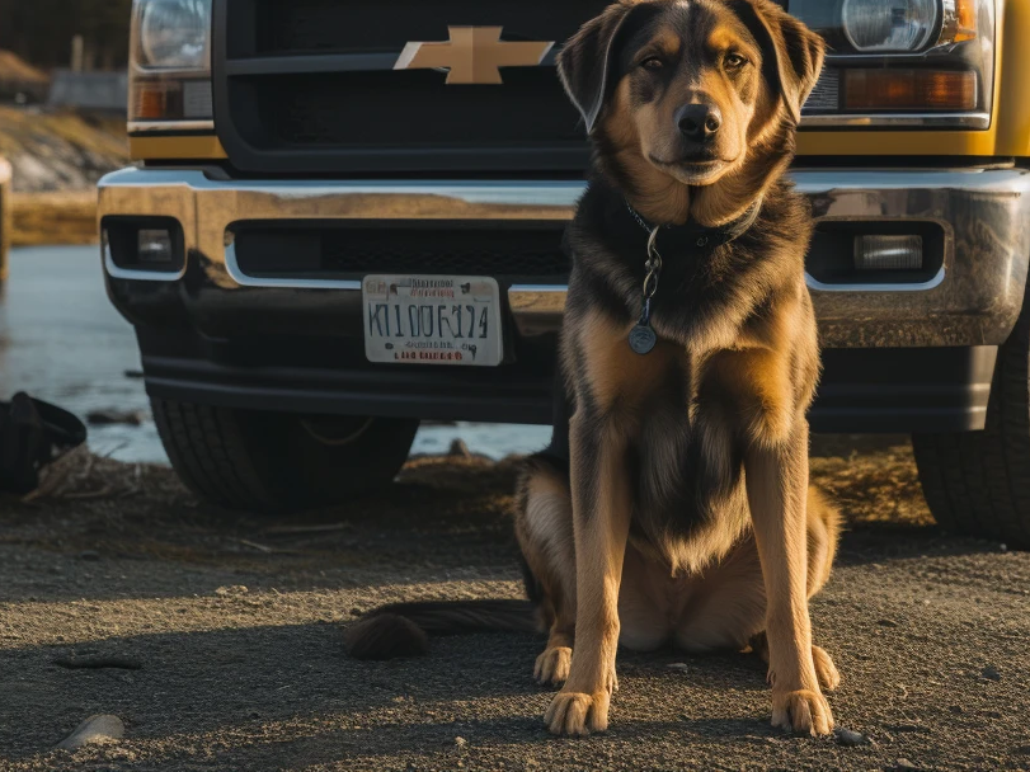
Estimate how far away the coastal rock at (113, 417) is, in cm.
740.0
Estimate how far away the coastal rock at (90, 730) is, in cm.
277.9
